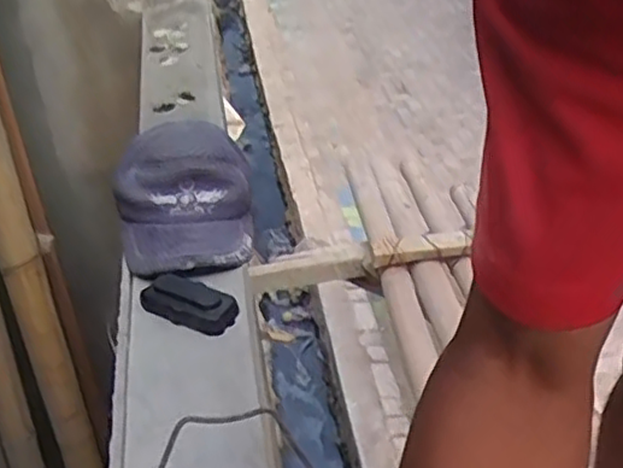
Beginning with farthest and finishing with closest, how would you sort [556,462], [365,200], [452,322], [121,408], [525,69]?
[365,200]
[452,322]
[121,408]
[556,462]
[525,69]

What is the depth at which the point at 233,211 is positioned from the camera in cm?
88.2

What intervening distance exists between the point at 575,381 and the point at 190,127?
2.202ft

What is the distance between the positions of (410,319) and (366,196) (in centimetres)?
33.4

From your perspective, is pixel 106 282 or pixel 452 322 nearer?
pixel 452 322

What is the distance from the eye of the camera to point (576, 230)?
297 mm

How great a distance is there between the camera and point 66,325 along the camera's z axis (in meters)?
1.704

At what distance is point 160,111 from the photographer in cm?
112.1

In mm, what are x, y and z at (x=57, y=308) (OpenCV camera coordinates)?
(-573, 167, 1644)

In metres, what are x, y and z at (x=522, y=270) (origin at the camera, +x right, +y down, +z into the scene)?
(0.090, 0.016, 0.313)

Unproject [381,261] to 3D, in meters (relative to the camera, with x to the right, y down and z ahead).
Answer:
(0.146, 0.057, 1.526)

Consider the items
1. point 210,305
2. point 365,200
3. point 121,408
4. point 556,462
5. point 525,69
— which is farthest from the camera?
point 365,200

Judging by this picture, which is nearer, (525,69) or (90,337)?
(525,69)

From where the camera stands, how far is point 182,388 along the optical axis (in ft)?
2.353

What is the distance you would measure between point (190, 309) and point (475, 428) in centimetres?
47.9

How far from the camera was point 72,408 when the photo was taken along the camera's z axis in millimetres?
1781

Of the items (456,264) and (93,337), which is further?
(93,337)

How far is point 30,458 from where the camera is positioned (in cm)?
183.1

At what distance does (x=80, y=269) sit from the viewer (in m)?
1.676

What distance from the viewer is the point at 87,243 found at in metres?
1.655

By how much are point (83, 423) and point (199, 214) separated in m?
1.171

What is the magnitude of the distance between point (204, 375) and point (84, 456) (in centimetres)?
127.9

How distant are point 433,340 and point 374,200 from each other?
1.182 feet
